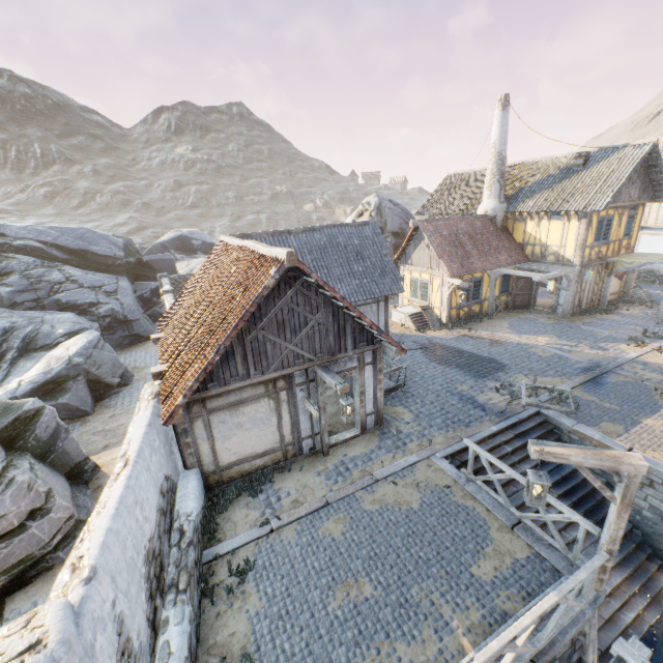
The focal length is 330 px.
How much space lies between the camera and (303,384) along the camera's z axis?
29.6 feet

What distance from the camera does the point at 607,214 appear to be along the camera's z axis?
17891 mm

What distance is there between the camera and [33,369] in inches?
490

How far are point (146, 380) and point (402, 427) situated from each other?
11.6 meters

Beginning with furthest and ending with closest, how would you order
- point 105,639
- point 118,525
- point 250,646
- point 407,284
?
point 407,284
point 250,646
point 118,525
point 105,639

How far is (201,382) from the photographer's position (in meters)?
7.47

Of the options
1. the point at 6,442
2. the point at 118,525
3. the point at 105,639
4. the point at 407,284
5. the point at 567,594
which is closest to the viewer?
the point at 105,639

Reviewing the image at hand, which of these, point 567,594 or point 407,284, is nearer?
point 567,594

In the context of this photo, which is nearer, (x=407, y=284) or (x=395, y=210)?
(x=407, y=284)

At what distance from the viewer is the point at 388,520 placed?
25.1 ft

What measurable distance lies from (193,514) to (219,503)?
4.03ft

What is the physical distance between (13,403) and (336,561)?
9187 mm

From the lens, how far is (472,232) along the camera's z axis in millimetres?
19828

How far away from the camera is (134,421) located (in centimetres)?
692

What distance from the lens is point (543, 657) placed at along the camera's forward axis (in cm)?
523

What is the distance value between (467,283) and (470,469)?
39.7 ft

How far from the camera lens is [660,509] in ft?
28.8

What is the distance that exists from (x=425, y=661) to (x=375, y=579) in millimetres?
1415

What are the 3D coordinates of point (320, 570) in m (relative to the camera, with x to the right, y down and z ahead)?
(-0.22, 4.84, 6.71)

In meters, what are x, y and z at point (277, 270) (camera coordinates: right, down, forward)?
(-1.13, -1.25, 6.86)

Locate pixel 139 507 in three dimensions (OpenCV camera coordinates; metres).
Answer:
(-3.19, 2.91, 5.50)

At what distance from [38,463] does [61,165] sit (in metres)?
87.9
